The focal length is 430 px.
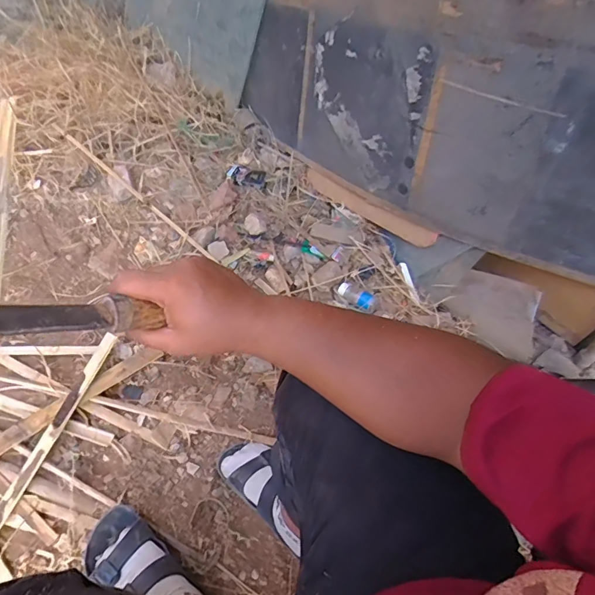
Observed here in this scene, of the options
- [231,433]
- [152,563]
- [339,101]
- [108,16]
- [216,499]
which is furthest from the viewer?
[108,16]

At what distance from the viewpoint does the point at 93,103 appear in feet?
4.37

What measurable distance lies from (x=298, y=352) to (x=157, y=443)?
0.57 meters

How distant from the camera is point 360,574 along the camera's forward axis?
0.40 metres

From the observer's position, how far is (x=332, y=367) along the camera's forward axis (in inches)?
14.40

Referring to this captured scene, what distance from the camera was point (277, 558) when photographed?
731mm

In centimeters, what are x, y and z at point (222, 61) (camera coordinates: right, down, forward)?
(-24.5, -77.3, 139.5)

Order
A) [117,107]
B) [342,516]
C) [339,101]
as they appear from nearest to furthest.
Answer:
[342,516] → [339,101] → [117,107]

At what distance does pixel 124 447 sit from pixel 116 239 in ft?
1.87

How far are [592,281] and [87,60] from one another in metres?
1.54

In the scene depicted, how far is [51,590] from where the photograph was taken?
361 mm

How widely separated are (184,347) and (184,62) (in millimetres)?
1464

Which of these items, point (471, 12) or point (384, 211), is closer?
point (471, 12)

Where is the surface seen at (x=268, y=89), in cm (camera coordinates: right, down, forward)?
(-8.7, -62.5, 127.6)

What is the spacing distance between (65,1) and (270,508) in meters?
1.80

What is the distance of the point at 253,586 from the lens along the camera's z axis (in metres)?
0.70

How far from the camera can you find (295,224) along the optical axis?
44.73 inches

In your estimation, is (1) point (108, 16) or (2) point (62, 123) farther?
(1) point (108, 16)

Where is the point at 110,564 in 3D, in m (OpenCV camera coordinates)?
(-0.285, 0.408, 0.648)

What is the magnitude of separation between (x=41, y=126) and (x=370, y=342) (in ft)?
4.47

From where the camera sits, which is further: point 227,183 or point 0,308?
point 227,183

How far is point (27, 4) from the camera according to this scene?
1576 mm

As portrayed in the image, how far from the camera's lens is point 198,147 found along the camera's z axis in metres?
1.31
